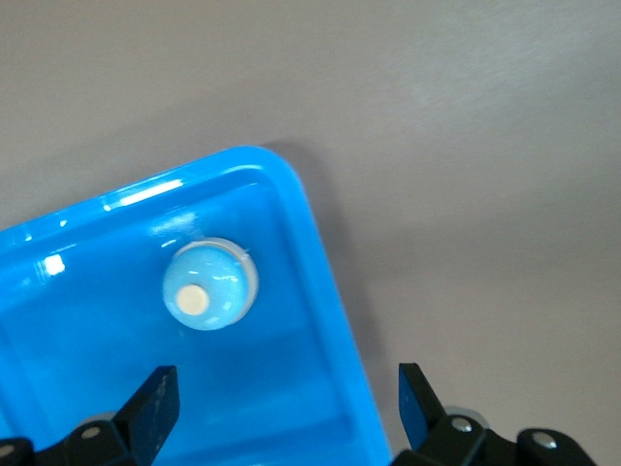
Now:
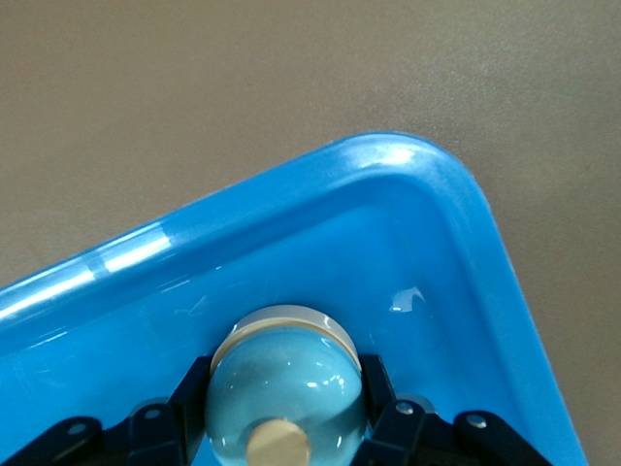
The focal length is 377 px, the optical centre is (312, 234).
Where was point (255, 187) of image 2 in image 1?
[185, 169]
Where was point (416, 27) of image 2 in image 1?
[292, 80]
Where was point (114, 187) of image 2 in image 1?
[119, 160]
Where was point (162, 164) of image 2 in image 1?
[146, 149]
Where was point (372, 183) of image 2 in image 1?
[246, 171]
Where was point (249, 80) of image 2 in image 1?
[196, 104]
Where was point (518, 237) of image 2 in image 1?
[344, 207]
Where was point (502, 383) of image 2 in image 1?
[311, 283]
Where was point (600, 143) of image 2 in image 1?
[394, 156]
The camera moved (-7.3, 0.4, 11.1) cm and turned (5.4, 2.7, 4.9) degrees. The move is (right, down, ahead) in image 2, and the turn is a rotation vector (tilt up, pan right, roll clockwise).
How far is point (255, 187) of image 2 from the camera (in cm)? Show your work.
Match in image 1: (185, 169)
Lens distortion: small
With the camera's turn undone = (185, 169) rotated by (-5.4, -2.7, -4.9) degrees = (163, 216)
Parallax in x = 163 − 255 = -92 px
Pixels from centre = 163 − 312 = -149 px
Depth = (focal length × move right − pixels from centre × move ahead) ÷ parallax = (377 × (-7.3) − (-149) × 11.1) ÷ (-92) = (-2752.1 − (-1653.9)) ÷ (-92) = -1098.2 ÷ (-92) = 11.9 cm
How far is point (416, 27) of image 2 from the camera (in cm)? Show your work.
Match in image 1: (292, 80)
Lens distortion: small
With the camera's turn undone = (292, 80) rotated by (-5.4, -2.7, -4.9) degrees = (264, 122)
Parallax in x = 264 − 416 = -152 px
Pixels from centre = 264 − 312 = -48 px
Depth = (focal length × move right − pixels from centre × move ahead) ÷ parallax = (377 × (-7.3) − (-48) × 11.1) ÷ (-152) = (-2752.1 − (-532.8)) ÷ (-152) = -2219.3 ÷ (-152) = 14.6 cm
